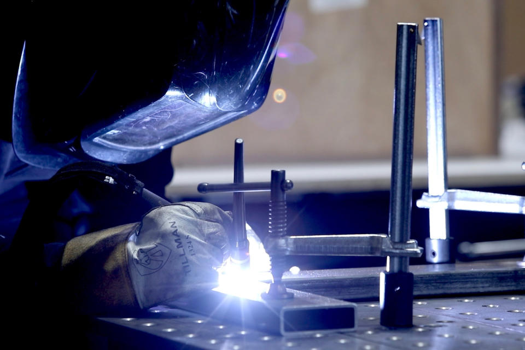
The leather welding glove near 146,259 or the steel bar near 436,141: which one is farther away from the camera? The steel bar.
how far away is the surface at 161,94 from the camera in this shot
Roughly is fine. 1147 mm.
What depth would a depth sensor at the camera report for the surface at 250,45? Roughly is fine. 1224 mm.
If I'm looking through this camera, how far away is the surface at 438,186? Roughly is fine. 1305 mm.
